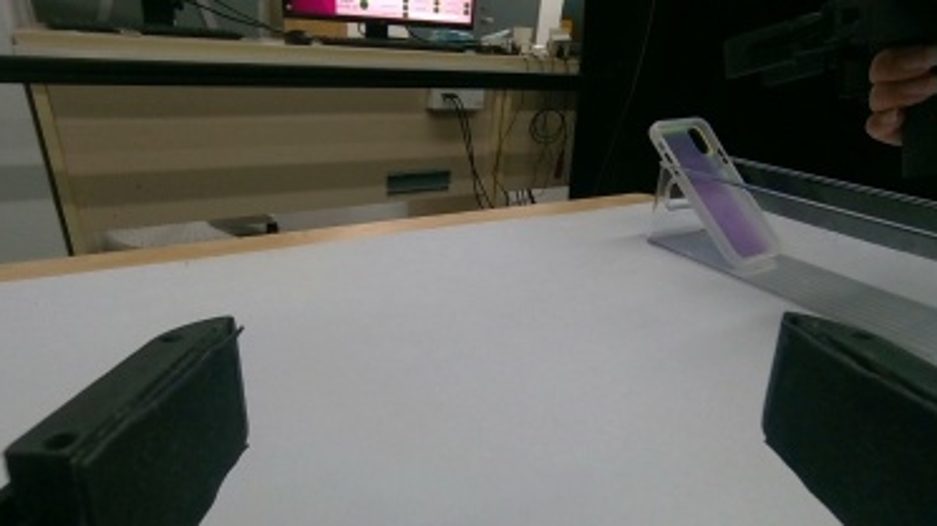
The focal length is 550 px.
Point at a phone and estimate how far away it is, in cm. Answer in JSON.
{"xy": [696, 157], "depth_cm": 47.6}
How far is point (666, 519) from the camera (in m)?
0.20
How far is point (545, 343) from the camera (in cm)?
31.9
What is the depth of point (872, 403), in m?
0.07
